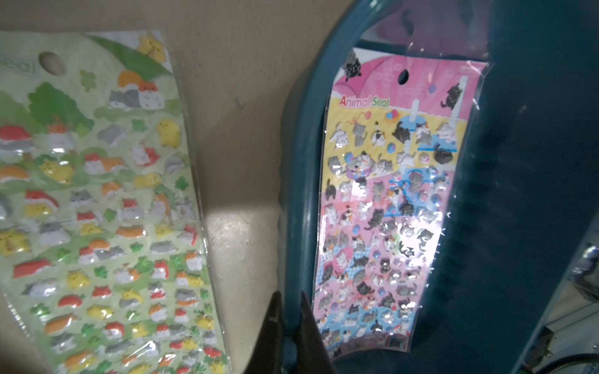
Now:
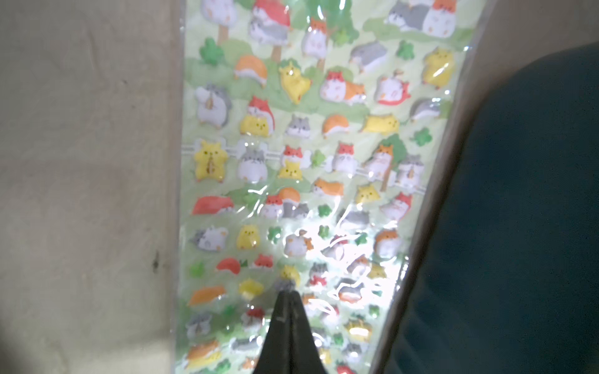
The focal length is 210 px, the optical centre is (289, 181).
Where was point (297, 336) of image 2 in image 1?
on the gripper
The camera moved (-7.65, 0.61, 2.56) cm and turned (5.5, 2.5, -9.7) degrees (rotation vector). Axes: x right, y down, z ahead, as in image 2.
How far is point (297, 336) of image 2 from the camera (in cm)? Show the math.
In image 1: it moves with the camera, so can't triangulate
Estimated depth ≈ 6.7 cm
